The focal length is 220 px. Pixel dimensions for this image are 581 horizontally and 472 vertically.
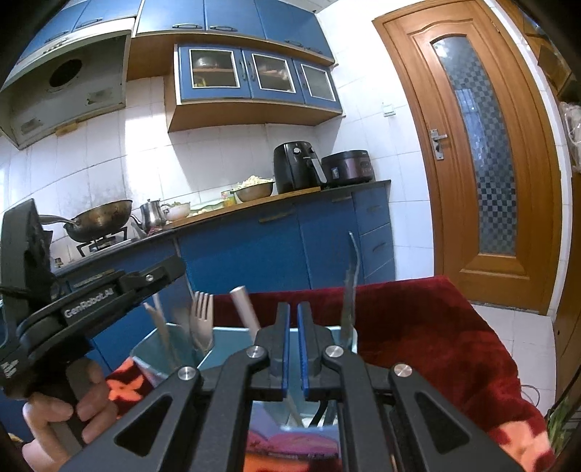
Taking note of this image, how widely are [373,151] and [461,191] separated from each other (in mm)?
621

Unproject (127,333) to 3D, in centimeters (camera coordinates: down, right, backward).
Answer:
(24.8, -49.6, -50.5)

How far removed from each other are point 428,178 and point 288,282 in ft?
3.241

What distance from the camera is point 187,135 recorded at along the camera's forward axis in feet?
3.331

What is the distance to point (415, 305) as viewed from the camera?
300mm

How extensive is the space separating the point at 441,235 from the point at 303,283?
0.892 metres

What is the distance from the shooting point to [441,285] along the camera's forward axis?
1.084 feet

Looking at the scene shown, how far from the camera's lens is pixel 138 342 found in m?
0.526

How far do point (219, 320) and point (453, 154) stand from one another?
51.82 inches

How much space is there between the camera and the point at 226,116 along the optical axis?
100.5 cm

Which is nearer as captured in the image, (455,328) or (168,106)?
(455,328)

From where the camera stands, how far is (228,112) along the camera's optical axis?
969 millimetres

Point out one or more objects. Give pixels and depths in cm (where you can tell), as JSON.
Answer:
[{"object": "red flowered blanket", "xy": [436, 327], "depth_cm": 23.6}, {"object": "pale handle", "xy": [245, 305], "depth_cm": 12.8}, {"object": "metal utensil", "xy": [350, 291], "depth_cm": 12.1}, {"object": "beige wooden fork", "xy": [202, 320], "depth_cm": 17.8}, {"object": "counter", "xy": [272, 232], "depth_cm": 80.8}, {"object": "wooden door", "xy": [483, 153]}]

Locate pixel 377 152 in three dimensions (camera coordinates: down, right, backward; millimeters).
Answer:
(-641, 559, -1260)

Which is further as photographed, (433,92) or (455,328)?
(433,92)

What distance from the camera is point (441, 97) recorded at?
0.792 m

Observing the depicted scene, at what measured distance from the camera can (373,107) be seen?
1140mm

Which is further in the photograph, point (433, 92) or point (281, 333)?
point (433, 92)
